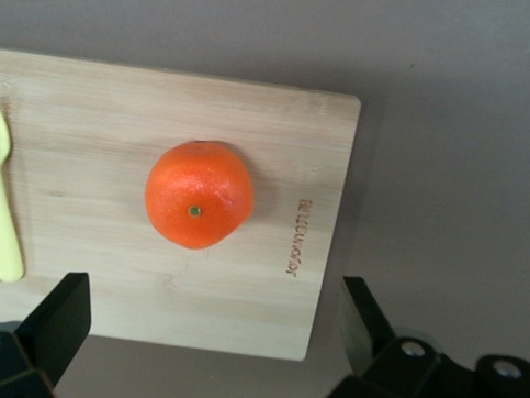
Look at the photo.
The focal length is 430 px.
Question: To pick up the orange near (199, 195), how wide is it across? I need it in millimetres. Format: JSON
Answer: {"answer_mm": 74}

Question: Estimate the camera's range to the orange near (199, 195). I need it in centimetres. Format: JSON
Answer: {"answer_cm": 27.7}

